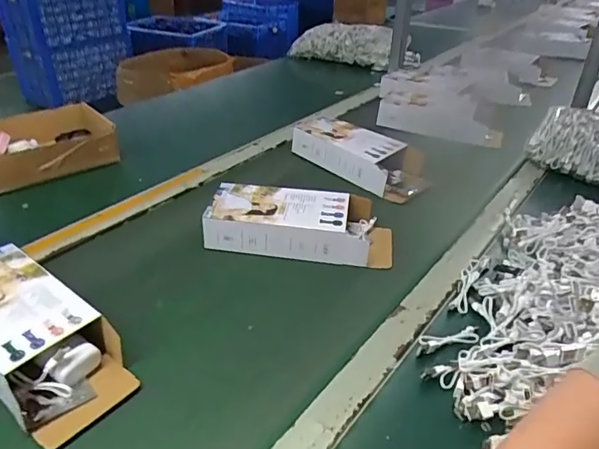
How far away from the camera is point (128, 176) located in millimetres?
910

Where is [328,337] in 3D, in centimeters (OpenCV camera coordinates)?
(3.5, 13.3, 57.1)

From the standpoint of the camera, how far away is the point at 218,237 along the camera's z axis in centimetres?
64.8

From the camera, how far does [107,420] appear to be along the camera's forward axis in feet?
1.454

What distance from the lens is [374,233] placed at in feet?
2.254

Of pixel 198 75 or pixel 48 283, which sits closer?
pixel 48 283

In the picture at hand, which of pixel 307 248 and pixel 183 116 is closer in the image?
pixel 307 248

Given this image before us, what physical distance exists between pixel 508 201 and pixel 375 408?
1.554 ft

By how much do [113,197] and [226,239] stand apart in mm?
374

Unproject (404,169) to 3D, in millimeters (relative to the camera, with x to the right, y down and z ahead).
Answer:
(179, -93, 825)

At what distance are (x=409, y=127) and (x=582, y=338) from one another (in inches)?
26.67

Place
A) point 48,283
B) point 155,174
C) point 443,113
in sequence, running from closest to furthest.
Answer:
point 48,283 < point 443,113 < point 155,174

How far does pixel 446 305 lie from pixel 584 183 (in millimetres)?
428

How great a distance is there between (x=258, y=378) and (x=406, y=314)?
7.20 inches

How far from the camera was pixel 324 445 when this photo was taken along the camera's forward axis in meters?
0.424

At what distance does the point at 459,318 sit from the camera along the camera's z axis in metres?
0.550

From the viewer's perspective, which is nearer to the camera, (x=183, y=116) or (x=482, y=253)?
(x=482, y=253)

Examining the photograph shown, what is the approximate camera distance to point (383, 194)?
31.16 inches

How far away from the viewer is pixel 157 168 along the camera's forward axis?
163.2 centimetres

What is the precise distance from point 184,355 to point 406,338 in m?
0.240

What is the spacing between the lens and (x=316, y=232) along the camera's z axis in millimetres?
620

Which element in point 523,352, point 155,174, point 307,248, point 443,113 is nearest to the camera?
point 523,352

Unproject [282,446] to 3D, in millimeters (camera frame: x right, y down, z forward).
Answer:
(-14, 193, 420)
